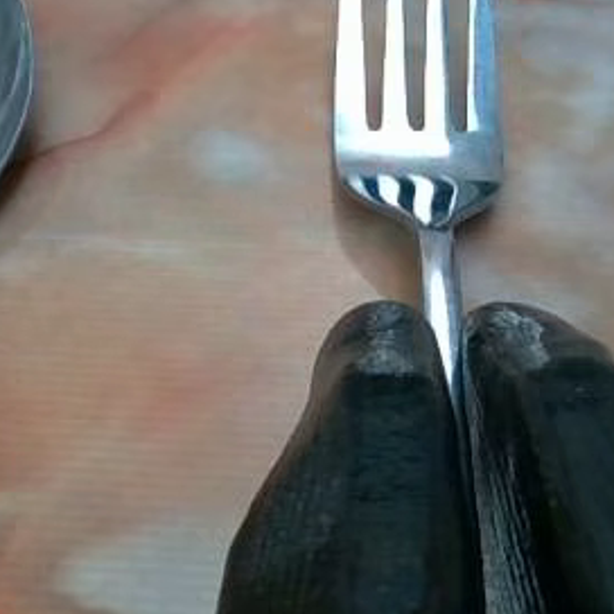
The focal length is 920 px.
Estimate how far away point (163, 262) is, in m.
0.12
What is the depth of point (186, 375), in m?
0.11
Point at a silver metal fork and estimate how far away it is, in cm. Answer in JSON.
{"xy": [432, 174], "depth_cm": 12.9}
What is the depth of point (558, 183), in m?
0.13
